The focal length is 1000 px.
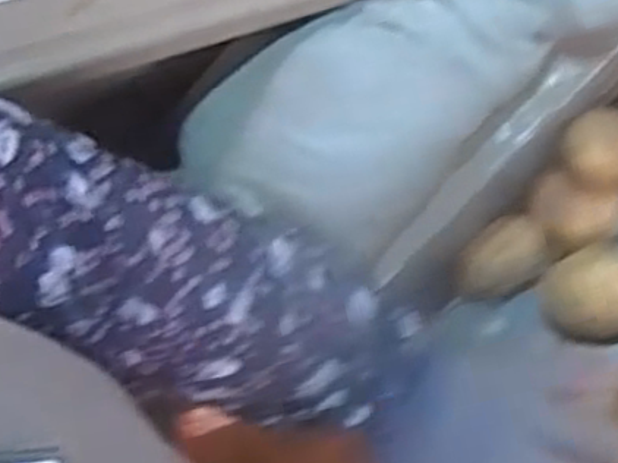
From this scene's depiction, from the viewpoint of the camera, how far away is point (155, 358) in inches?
17.18

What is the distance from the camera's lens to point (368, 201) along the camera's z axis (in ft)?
1.645

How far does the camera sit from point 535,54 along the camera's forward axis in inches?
19.53

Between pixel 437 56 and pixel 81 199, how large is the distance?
20.1cm

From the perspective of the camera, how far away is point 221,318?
0.432 metres

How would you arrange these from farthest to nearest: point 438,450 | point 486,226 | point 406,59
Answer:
point 486,226, point 438,450, point 406,59

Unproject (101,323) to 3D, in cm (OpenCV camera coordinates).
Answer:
(-7.6, 3.3, 39.0)

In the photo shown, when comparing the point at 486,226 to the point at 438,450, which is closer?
the point at 438,450

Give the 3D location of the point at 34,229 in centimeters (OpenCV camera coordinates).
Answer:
(-9.1, -0.2, 34.9)

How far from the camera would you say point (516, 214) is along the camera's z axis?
0.594 meters

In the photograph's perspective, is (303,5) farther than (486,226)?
No

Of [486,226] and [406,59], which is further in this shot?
[486,226]

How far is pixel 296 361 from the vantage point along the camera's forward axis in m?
0.477

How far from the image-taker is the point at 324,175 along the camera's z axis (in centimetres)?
49.7

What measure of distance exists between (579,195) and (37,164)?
331mm

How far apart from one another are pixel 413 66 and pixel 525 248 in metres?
0.162

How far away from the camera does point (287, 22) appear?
19.89 inches

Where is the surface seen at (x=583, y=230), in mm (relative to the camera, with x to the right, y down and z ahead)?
(162, 0, 581)

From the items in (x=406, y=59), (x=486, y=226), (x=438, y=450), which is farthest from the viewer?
(x=486, y=226)

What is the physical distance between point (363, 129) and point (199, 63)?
11.4 centimetres

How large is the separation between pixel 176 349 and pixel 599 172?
0.265m

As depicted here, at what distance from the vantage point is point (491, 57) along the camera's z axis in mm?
491

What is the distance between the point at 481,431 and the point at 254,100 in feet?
0.696
